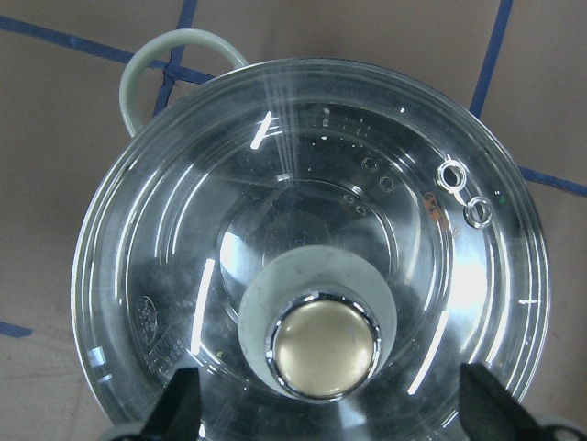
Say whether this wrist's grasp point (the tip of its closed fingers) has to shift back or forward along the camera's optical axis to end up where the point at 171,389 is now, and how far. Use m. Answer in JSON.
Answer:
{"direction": "back", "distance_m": 0.032}

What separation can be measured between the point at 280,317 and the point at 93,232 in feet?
0.35

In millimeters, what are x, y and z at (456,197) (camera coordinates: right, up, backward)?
(86, 13, -229)

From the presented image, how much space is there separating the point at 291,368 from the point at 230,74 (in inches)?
5.28

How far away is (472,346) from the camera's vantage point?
233 millimetres

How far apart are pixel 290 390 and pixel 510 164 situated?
0.493ft

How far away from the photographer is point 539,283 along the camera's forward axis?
0.697ft

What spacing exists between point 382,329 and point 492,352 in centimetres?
9.1

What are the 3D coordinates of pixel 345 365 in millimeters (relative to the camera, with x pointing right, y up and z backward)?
(19, -54, -159)

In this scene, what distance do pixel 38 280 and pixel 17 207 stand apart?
61mm

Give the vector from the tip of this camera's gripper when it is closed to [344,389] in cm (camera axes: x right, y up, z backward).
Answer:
(0.7, -0.6, 0.0)

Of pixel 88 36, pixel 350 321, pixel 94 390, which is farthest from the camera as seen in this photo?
pixel 88 36

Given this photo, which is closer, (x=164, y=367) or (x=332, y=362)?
(x=332, y=362)

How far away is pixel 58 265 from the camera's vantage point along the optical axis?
0.34 meters

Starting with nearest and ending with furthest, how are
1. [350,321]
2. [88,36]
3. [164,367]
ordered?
[350,321], [164,367], [88,36]

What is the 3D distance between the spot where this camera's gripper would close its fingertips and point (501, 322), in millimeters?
116

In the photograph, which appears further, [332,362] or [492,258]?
[492,258]

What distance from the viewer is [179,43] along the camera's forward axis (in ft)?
0.71

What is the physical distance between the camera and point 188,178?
0.23 meters

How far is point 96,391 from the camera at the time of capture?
0.21 m

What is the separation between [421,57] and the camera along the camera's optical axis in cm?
33.9

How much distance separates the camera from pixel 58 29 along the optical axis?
0.33m

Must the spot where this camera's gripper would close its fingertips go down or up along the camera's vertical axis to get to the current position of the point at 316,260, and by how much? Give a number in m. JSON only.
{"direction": "up", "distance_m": 0.041}

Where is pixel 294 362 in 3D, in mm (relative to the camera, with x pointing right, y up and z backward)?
(0, -53, -158)

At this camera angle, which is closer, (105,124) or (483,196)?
(483,196)

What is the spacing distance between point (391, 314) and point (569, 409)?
0.31m

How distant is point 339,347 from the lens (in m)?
0.16
